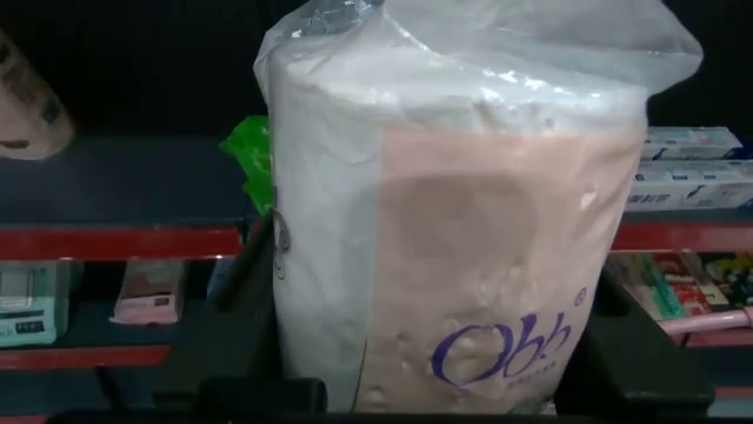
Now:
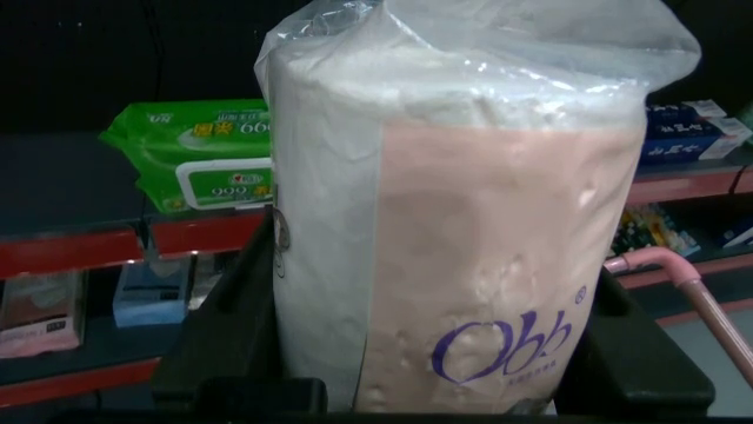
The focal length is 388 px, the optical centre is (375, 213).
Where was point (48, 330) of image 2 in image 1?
[156, 304]
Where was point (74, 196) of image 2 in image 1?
[192, 193]
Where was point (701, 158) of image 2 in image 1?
out of view
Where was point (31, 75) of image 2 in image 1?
[168, 86]
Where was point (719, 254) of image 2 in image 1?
out of view
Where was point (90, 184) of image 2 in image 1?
[205, 183]
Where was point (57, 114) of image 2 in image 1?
[184, 120]
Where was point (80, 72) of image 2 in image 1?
[205, 83]
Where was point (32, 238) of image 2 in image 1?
[157, 227]
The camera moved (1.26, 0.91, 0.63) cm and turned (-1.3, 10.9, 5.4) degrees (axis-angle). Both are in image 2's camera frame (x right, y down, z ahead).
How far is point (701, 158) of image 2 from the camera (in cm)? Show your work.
Same point in image 1: out of view, so can't triangulate
Depth by eye ≈ 58.9 cm
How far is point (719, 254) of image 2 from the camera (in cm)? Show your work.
Same point in image 1: out of view, so can't triangulate
Depth by eye ≈ 100.8 cm
